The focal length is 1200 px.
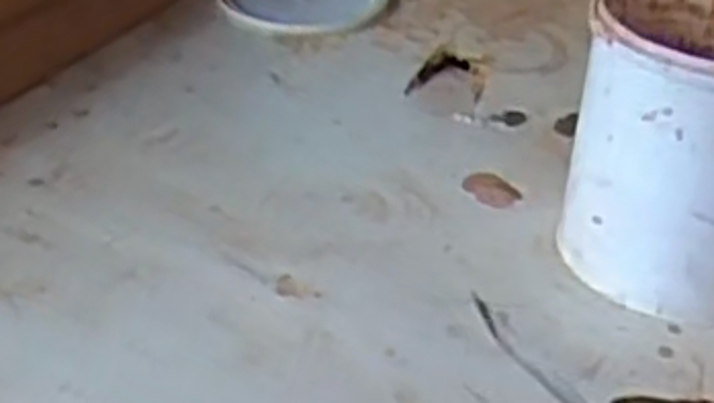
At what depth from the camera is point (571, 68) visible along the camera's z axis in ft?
3.855

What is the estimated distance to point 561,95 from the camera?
1129 millimetres

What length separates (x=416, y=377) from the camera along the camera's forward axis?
0.766 m

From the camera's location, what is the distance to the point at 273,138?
1.015m

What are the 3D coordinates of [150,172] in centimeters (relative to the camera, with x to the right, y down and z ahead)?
(-16.5, -2.3, 95.4)

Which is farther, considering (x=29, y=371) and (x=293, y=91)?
(x=293, y=91)

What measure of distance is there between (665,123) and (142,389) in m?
0.366

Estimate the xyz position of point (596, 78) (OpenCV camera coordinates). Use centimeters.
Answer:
(16.0, -8.2, 81.3)

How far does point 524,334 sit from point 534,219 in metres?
0.148

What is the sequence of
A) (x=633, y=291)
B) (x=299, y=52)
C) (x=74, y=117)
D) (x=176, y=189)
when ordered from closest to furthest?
(x=633, y=291)
(x=176, y=189)
(x=74, y=117)
(x=299, y=52)

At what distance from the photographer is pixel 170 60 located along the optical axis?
3.725 ft

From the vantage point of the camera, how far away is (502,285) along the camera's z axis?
85.7 centimetres

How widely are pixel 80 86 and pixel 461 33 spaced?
0.385 m

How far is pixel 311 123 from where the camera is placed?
1029 mm

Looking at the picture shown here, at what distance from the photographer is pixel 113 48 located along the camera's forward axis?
1144 millimetres

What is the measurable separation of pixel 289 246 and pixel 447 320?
13.4 cm

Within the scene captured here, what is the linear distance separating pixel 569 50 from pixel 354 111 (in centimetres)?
26.6

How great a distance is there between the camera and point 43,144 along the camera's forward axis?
3.212 ft

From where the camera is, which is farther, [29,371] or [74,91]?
[74,91]

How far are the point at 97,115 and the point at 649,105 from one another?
1.628 ft

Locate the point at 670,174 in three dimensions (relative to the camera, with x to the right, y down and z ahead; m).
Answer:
(0.198, -0.017, 0.777)

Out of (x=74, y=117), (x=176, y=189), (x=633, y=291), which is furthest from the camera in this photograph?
(x=74, y=117)

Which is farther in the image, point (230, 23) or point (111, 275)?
point (230, 23)
